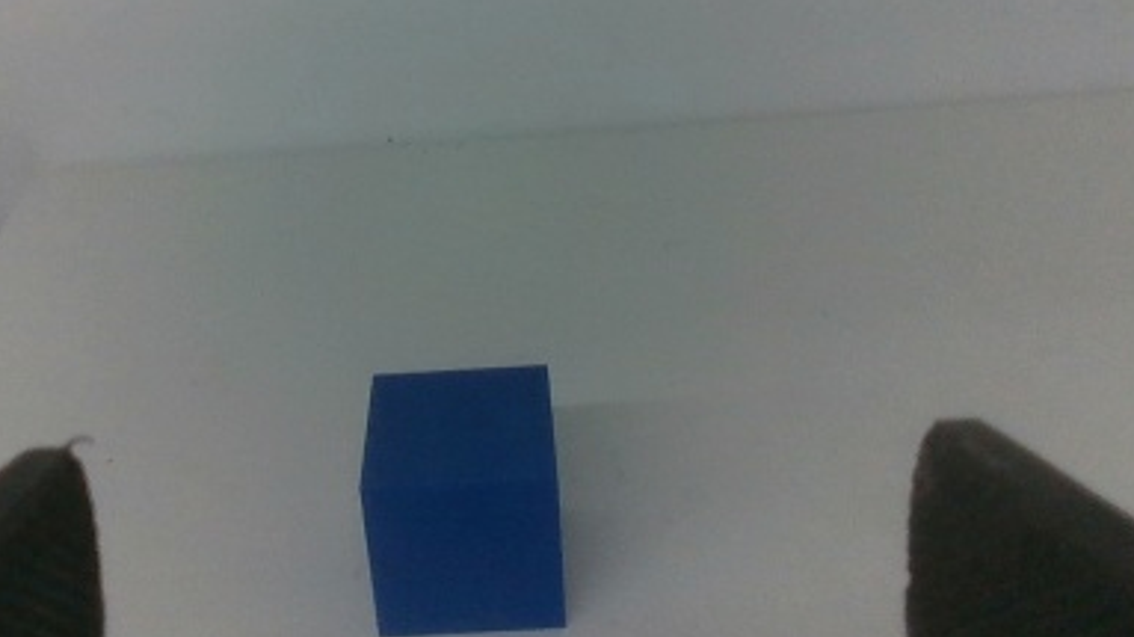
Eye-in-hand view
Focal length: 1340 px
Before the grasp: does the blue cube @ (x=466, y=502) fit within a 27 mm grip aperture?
no
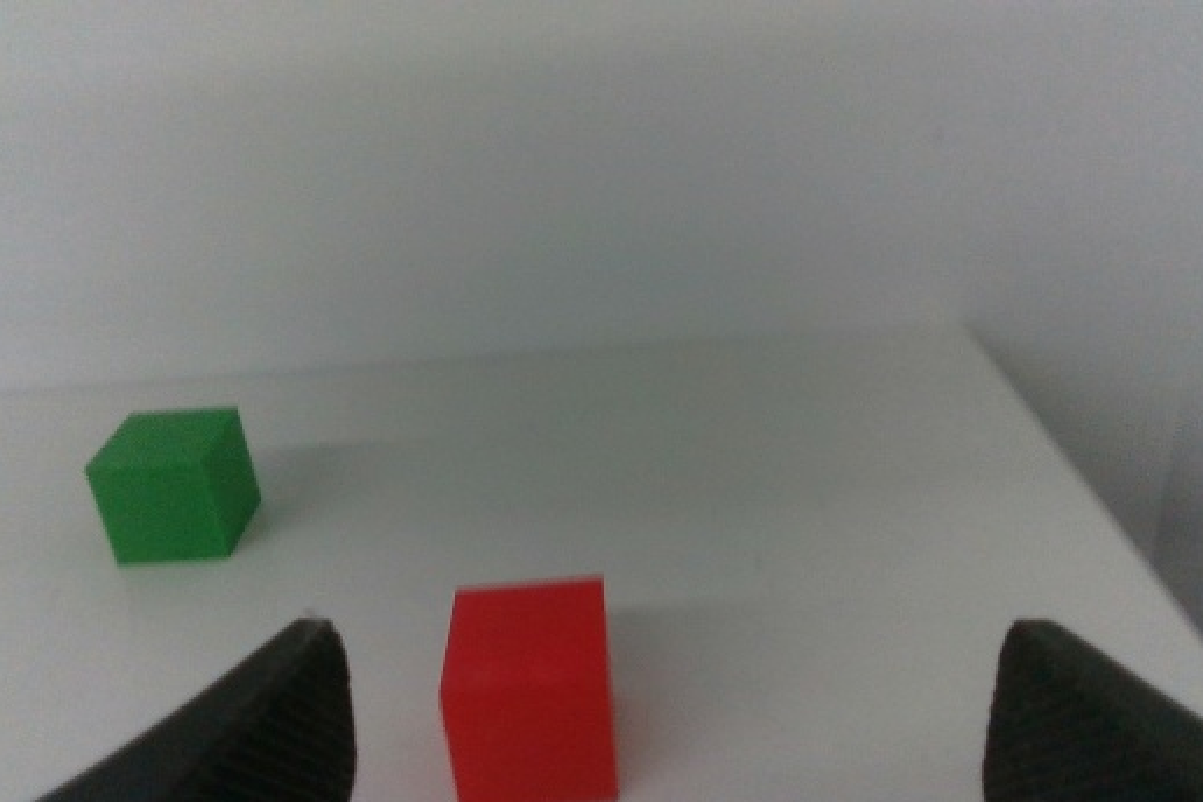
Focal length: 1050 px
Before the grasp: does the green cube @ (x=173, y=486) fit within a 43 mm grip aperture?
no
